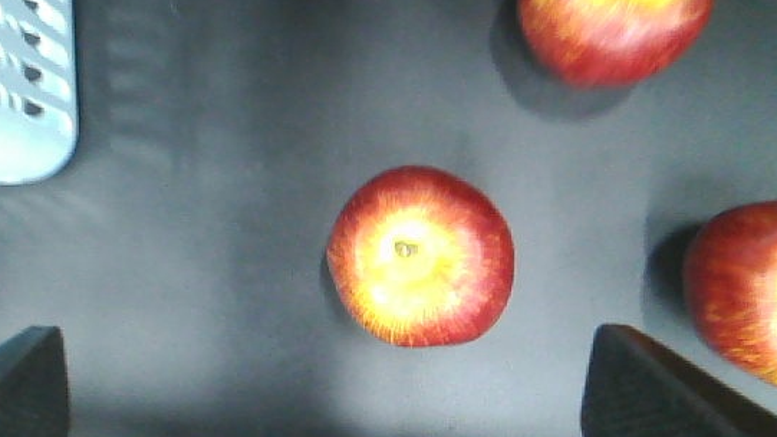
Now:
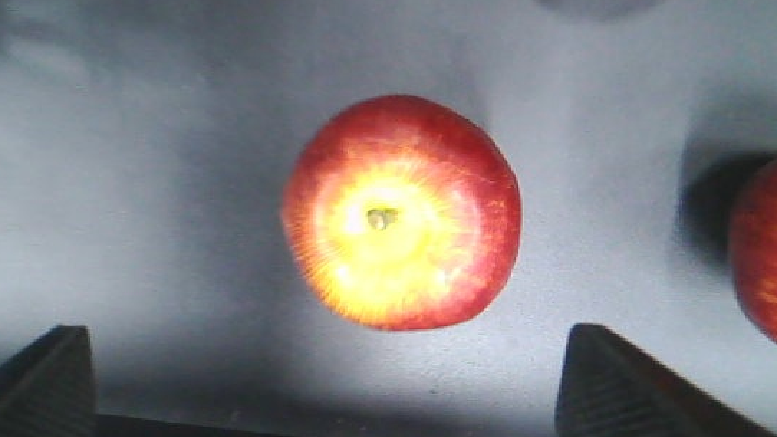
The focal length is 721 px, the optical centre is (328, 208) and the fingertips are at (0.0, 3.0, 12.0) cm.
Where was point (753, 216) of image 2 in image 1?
[697, 256]
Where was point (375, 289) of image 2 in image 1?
[402, 304]
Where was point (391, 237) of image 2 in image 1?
[413, 263]
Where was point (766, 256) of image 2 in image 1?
[706, 285]
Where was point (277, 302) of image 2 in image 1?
[316, 347]
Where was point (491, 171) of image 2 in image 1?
[488, 214]
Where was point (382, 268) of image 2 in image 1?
[407, 286]
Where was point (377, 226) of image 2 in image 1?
[402, 254]
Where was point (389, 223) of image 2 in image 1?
[412, 253]
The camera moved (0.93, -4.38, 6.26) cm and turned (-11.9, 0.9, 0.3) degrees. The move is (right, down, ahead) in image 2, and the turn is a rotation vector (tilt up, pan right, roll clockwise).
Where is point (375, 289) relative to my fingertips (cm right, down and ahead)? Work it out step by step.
In image 1: (402, 304)
Lens distortion: small
Corrected for the turn = (402, 304) rotated by (11.9, -0.9, -0.3) degrees = (390, 153)
Parallax in y = 153 − 289 = -136 px
Pixels from centre = 153 − 208 = -55 px
Depth = (focal length × move down − pixels from centre × move ahead) / parallax = (721 × (-4.38) − (-55) × 6.26) / (-136) = (-3157.98 − (-344.3)) / (-136) = -2813.68 / (-136) = 20.7 cm
Right of the camera = (x − centre x) × depth / focal length = (375 − 328) × 20.7 / 721 = 1.3 cm
Down from the camera = (y − centre y) × depth / focal length = (289 − 208) × 20.7 / 721 = 2.3 cm
Offset = (right, down, depth) − fingertips = (1.3, 2.3, 20.7) − (0.0, 3.0, 12.0) = (1.3, -0.7, 8.7) cm
Between the fingers? no
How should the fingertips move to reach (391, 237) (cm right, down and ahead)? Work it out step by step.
In image 1: (413, 263)
Lens distortion: small
Corrected for the turn = (413, 263) rotated by (11.9, -0.9, -0.3) degrees = (402, 112)
Parallax in y = 112 − 237 = -125 px
Pixels from centre = 112 − 208 = -96 px
Depth = (focal length × move down − pixels from centre × move ahead) / parallax = (721 × (-4.38) − (-96) × 6.26) / (-125) = (-3157.98 − (-600.96)) / (-125) = -2557.02 / (-125) = 20.5 cm
Right of the camera = (x − centre x) × depth / focal length = (391 − 328) × 20.5 / 721 = 1.8 cm
Down from the camera = (y − centre y) × depth / focal length = (237 − 208) × 20.5 / 721 = 0.8 cm
Offset = (right, down, depth) − fingertips = (1.8, 0.8, 20.5) − (0.0, 3.0, 12.0) = (1.8, -2.2, 8.5) cm
Between the fingers? no
